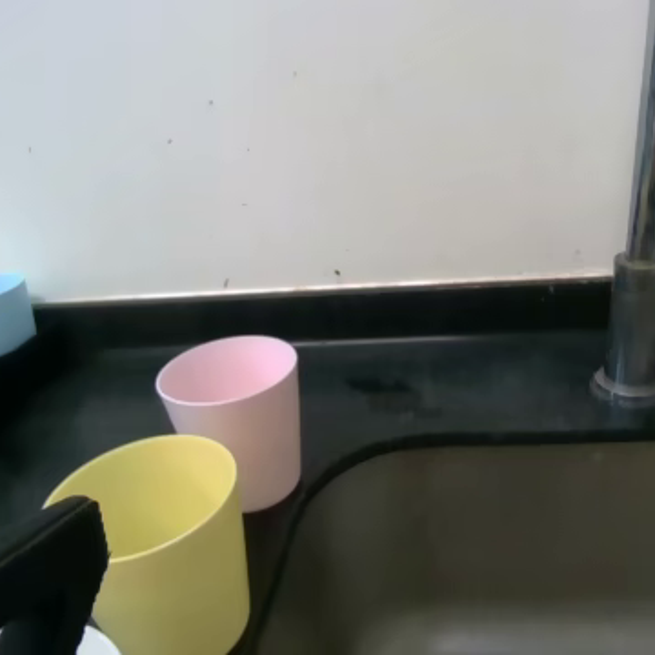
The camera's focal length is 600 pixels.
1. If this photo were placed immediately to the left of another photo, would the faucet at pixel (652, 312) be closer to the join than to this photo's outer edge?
yes
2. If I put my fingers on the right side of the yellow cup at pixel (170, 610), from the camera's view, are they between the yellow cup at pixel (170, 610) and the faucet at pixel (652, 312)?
yes
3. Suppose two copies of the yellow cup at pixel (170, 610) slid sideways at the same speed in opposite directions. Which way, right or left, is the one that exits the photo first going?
left
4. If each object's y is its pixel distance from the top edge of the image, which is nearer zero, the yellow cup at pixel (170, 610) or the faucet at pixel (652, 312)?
the faucet
